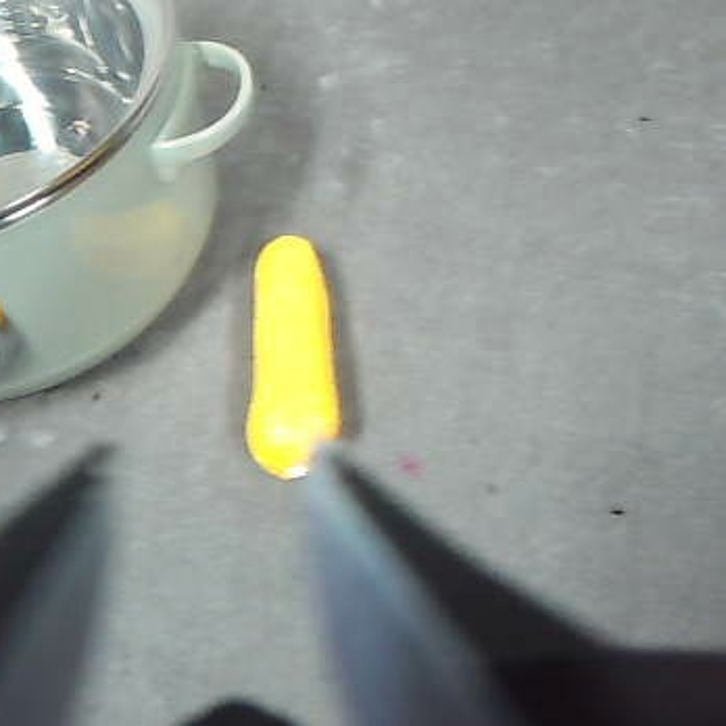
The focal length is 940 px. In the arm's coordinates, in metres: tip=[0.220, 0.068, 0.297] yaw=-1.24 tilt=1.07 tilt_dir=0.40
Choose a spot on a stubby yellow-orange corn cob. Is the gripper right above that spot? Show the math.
Stubby yellow-orange corn cob: pixel (295, 351)
Spot straight below the gripper: below the picture
Error right in the picture ≈ 0.007 m
Error up in the picture ≈ 0.189 m
Picture right, in the arm's axes = (cos(yaw), sin(yaw)) = (cos(-1.24), sin(-1.24)) = (0.325, -0.946)
Picture up, in the arm's axes = (-sin(yaw), cos(yaw)) = (0.946, 0.325)
Move = error right × picture right + error up × picture up = 0.007 × (0.325, -0.946) + 0.189 × (0.946, 0.325) = (0.181, 0.055) m
Target = tip + move = (0.220, 0.068) + (0.181, 0.055) = (0.401, 0.123) m
Distance to move = √(0.181² + 0.055²) = 0.189 m
Lined up (within 0.02 m)? 0.189 ≥ 0.02, so no
